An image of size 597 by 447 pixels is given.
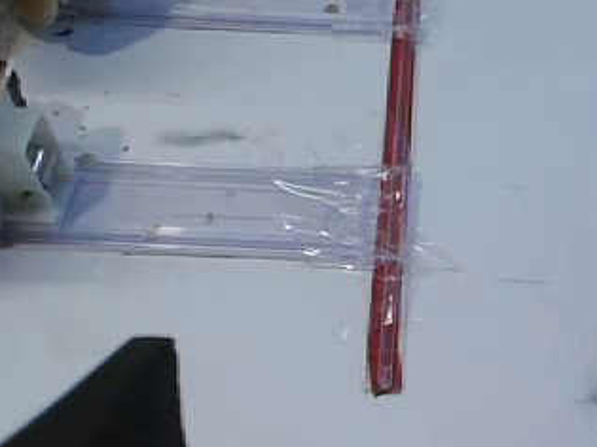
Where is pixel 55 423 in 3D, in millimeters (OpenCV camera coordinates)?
(-24, 20, 99)

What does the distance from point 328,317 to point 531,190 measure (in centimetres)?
9.0

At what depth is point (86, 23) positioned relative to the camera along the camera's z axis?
0.40 meters

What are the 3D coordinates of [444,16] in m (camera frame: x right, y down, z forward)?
(0.062, -0.089, 0.388)

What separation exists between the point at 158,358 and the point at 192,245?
224mm

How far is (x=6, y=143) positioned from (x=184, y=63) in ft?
0.33

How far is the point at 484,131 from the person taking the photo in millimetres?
354

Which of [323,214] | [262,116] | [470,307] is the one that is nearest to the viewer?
[470,307]

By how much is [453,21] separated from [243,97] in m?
0.10

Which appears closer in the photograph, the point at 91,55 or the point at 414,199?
the point at 414,199

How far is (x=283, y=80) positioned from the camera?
14.73 inches

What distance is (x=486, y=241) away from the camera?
32.8 centimetres

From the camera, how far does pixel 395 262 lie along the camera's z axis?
326 millimetres

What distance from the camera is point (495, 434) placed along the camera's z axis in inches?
11.47

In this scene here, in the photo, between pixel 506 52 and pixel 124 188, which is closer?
pixel 124 188

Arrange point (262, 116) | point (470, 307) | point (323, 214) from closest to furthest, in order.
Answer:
point (470, 307) → point (323, 214) → point (262, 116)

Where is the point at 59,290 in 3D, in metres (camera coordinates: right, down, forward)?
(-0.080, 0.022, 0.331)

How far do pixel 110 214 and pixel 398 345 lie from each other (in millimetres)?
115

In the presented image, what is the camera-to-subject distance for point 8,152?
0.996 feet

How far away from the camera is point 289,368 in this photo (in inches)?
12.15

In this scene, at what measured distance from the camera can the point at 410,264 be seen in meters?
0.33

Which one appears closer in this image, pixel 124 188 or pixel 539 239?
pixel 539 239

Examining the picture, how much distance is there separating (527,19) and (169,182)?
165 millimetres
